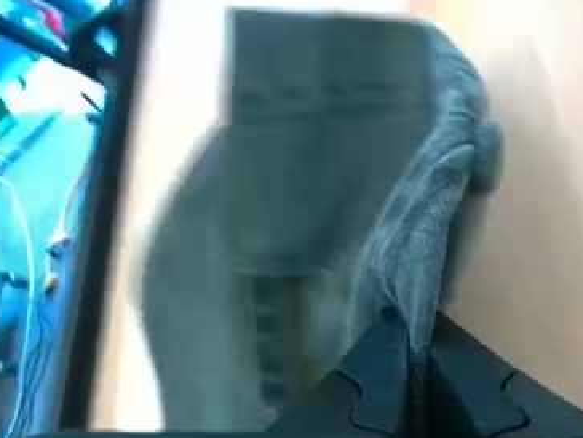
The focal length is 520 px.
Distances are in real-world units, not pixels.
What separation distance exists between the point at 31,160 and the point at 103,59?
3.618 meters

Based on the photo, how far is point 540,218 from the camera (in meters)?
0.151

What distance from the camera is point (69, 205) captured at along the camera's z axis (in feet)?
9.676

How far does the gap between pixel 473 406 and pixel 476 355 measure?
0.048ft

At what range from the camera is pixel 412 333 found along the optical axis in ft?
0.286

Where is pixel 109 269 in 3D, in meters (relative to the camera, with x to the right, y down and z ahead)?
(-0.117, 0.033, 0.357)

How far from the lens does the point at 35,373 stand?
101.47 inches

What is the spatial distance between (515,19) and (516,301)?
10.4 cm

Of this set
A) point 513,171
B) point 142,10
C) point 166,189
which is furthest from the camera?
point 142,10

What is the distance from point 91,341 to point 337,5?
0.242 m

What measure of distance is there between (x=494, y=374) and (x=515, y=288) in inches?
3.57

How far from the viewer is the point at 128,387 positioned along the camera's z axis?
292mm

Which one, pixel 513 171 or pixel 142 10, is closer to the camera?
pixel 513 171

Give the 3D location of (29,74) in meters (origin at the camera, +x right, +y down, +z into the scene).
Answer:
(-1.729, -0.962, 3.758)

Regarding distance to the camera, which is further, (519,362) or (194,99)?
(194,99)

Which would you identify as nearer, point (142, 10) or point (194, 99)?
point (194, 99)

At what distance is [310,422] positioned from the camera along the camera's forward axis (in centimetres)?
5.8

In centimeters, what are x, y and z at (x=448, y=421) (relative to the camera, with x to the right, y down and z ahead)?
(2.3, 2.9, 7.1)

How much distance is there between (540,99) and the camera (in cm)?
16.3

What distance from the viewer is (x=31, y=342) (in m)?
2.747

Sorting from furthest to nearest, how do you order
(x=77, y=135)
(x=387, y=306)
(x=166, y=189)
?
1. (x=77, y=135)
2. (x=166, y=189)
3. (x=387, y=306)

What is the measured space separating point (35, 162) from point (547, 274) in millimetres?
3919

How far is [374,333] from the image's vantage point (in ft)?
0.284
